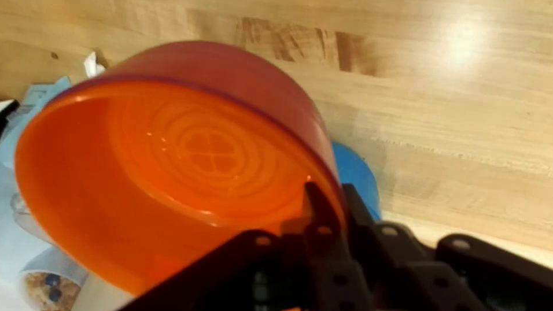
(1) how far away is the orange bowl at pixel 210,155 from the camera in this shot
[centimetres] Answer in JSON.
Solution: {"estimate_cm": 19.2}
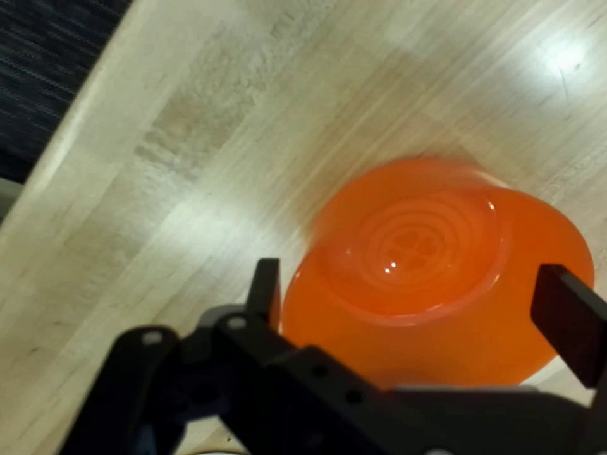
(2) how far away is the orange bowl at pixel 418,329 from the camera in this shot
[centimetres] Answer in JSON.
Solution: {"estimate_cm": 21.5}
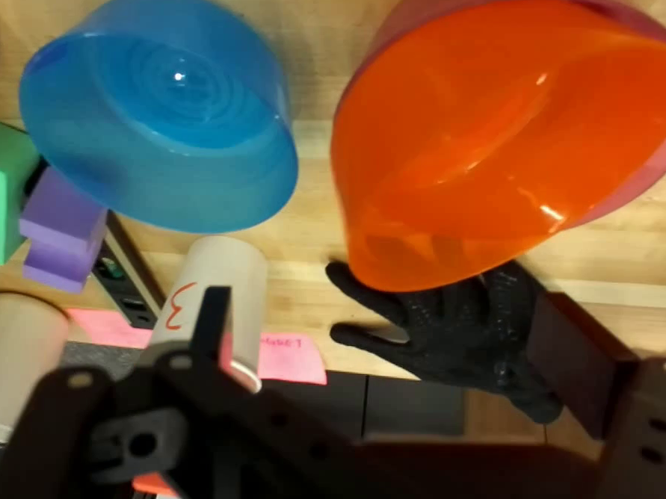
(3) how far away is the black work glove at pixel 455,323 from the camera in this shot
[centimetres] Answer in JSON.
Solution: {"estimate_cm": 36.8}
